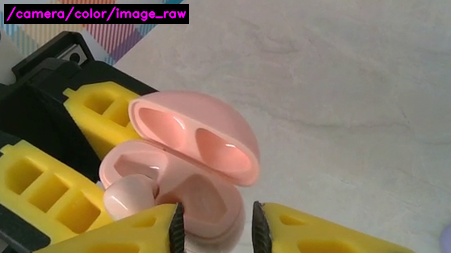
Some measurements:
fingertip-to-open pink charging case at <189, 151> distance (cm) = 2.5
